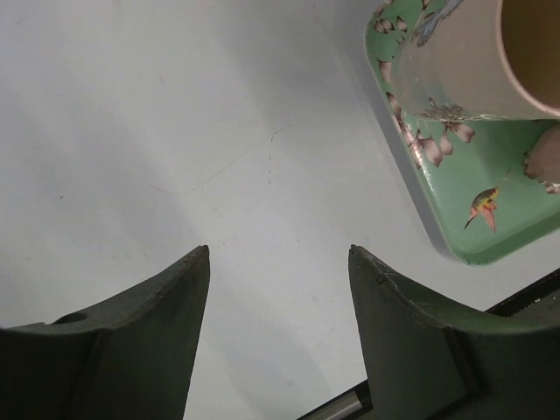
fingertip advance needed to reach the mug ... 9 centimeters
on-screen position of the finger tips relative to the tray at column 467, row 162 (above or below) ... below
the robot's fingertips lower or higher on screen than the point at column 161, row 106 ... lower
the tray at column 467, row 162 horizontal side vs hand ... right
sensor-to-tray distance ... 38 centimeters
